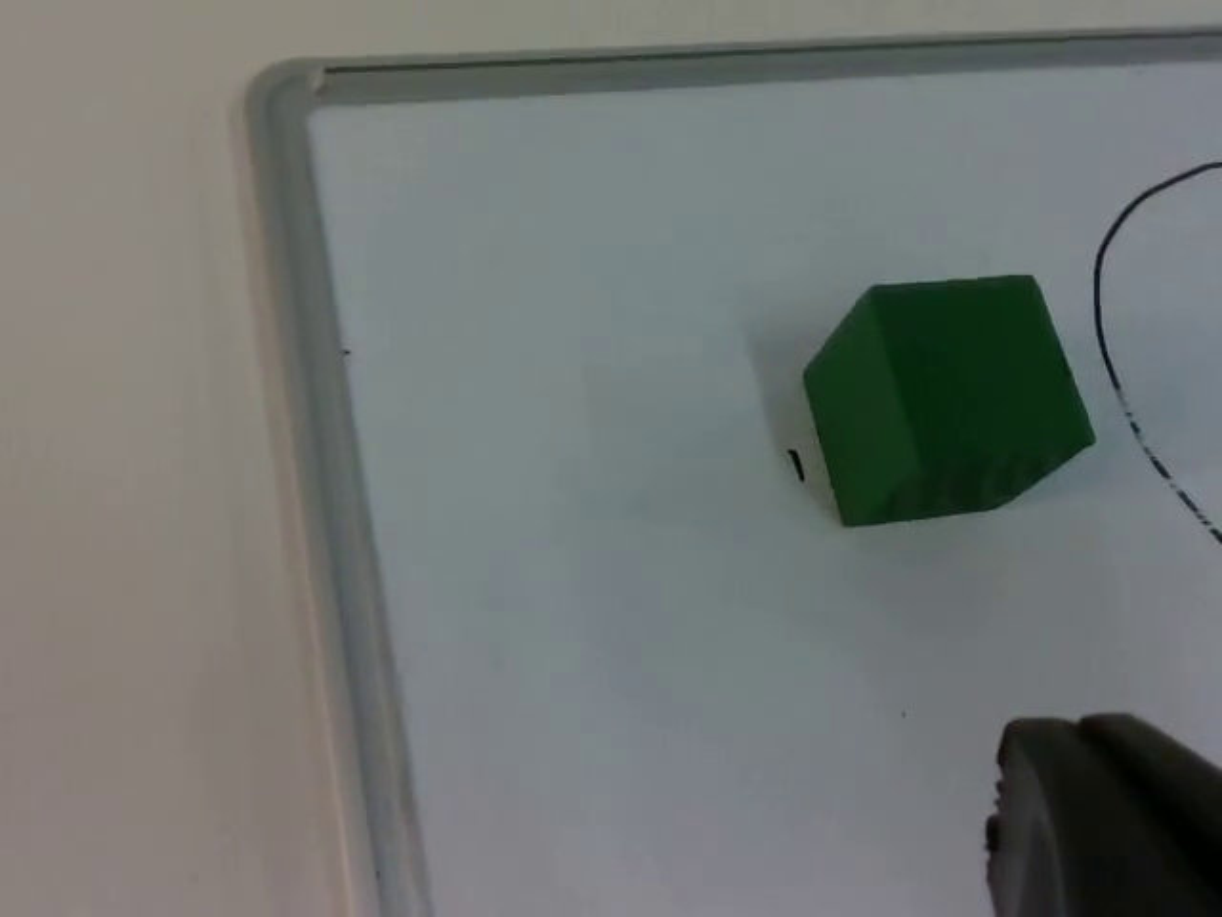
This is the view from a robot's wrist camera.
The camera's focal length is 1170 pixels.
Any idea how wide the green cube is? I need it in centimetres. Just the number. -> 6.9
How far from the camera would you say the green cube is? I need it in centimetres. Just the number. -> 29.1
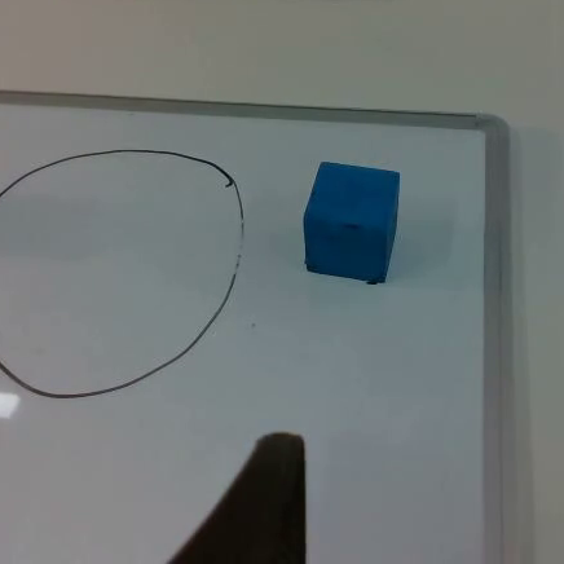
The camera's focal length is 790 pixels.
Any idea how wide the blue cube is? I need it in centimetres. Just the number. -> 5.4
How far from the camera would you say the blue cube is? I need it in centimetres. Just the number. -> 44.6
